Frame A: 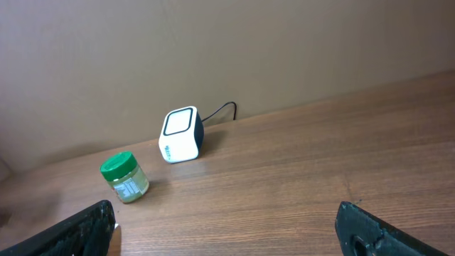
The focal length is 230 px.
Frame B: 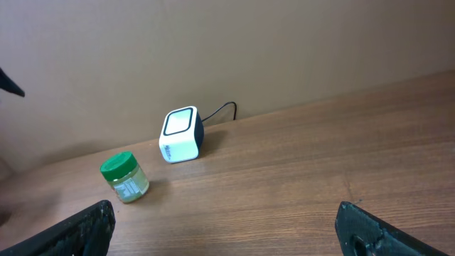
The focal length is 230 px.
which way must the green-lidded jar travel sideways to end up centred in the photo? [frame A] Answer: Right
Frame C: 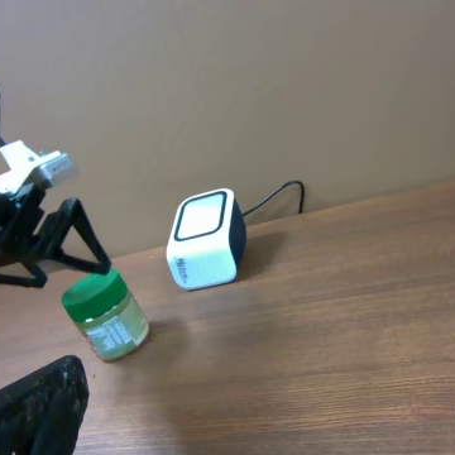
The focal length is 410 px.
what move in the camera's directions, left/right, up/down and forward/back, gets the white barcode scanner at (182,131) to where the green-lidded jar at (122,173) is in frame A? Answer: Left: 4 inches, down: 3 inches, back: 4 inches
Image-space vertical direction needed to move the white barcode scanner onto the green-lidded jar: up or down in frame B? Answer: Down
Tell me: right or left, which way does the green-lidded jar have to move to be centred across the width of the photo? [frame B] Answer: Right
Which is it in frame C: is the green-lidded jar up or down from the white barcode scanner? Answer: Down
